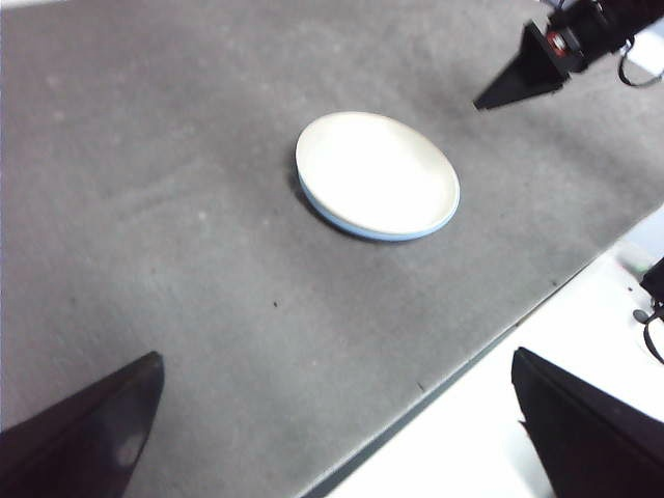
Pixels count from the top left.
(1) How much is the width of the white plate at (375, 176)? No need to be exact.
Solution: 20 cm
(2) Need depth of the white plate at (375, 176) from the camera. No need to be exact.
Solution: 58 cm
